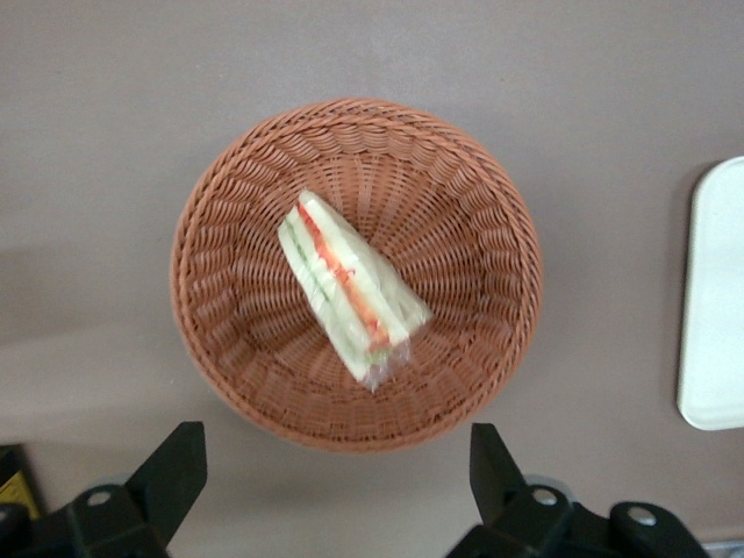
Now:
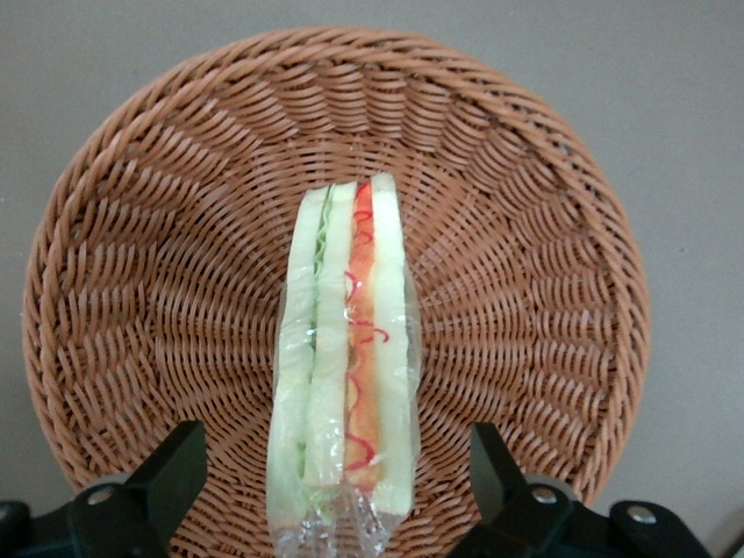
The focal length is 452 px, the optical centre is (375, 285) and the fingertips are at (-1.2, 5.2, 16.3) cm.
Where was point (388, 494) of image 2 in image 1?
[395, 334]
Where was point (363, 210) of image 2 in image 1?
[307, 218]
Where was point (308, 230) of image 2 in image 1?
[290, 248]
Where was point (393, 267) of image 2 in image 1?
[335, 237]
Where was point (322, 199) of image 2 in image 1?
[286, 227]
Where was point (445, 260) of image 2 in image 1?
[372, 198]
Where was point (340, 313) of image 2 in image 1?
[328, 276]
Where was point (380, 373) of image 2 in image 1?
[360, 288]
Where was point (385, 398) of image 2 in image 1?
[368, 296]
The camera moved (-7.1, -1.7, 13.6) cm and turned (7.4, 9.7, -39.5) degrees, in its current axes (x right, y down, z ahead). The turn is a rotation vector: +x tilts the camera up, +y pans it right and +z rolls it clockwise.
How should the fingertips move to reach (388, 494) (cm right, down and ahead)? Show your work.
In image 1: (395, 334)
Lens distortion: small
Without the rotation = (395, 334) rotated by (-7.4, -9.7, 39.5) degrees = (267, 366)
Disparity in y = 366 - 494 = -128 px
Pixels from centre = 366 - 285 = 81 px
Depth = (focal length * move down - pixels from centre * move ahead) / disparity = (452 * (-1.7) - 81 * 13.6) / (-128) = (-768.4 - 1101.6) / (-128) = -1870 / (-128) = 14.6 cm
Right of the camera = (x - centre x) * depth / focal length = (388 - 375) * 14.6 / 452 = 0.4 cm
Down from the camera = (y - centre y) * depth / focal length = (494 - 285) * 14.6 / 452 = 6.8 cm
From the fingertips = (right, down, depth) - fingertips = (0.4, 6.8, 14.6) - (-1.2, 5.2, 16.3) = (1.6, 1.6, -1.7) cm
Between the fingers? maybe
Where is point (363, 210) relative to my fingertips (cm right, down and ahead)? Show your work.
In image 1: (307, 218)
Lens distortion: small
Without the rotation = (307, 218) rotated by (-7.4, -9.7, 39.5) degrees = (274, 217)
Disparity in x = 274 - 363 = -89 px
Pixels from centre = 274 - 375 = -101 px
Depth = (focal length * move right - pixels from centre * move ahead) / disparity = (452 * (-7.1) - (-101) * 13.6) / (-89) = (-3209.2 - (-1373.6)) / (-89) = -1835.6 / (-89) = 20.6 cm
Right of the camera = (x - centre x) * depth / focal length = (363 - 375) * 20.6 / 452 = -0.5 cm
Down from the camera = (y - centre y) * depth / focal length = (210 - 285) * 20.6 / 452 = -3.4 cm
From the fingertips = (right, down, depth) - fingertips = (-0.5, -3.4, 20.6) - (-1.2, 5.2, 16.3) = (0.7, -8.6, 4.3) cm
Between the fingers? no
